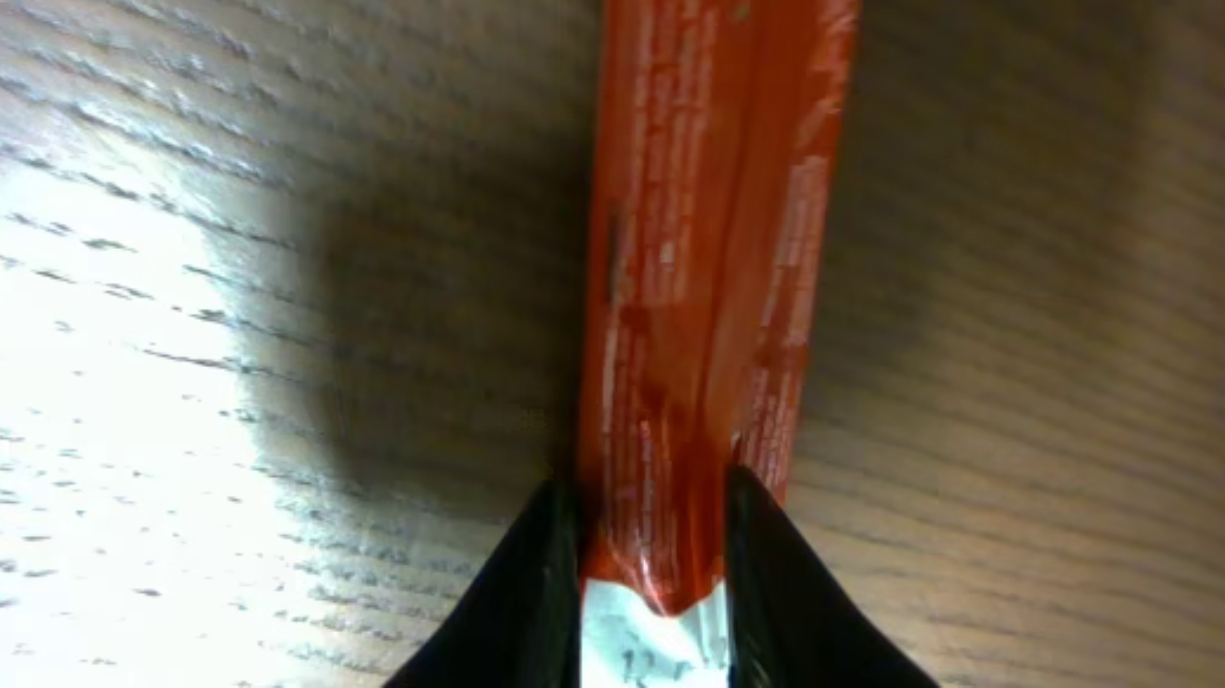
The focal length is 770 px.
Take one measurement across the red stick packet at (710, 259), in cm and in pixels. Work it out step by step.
True size ≈ 2.7 cm
Edges: (589, 252), (816, 266)
Size in pixels = sqrt((816 - 589)^2 + (266 - 252)^2) = 227 px
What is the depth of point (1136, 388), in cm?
12.0
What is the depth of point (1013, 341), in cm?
11.0
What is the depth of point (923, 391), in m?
0.11
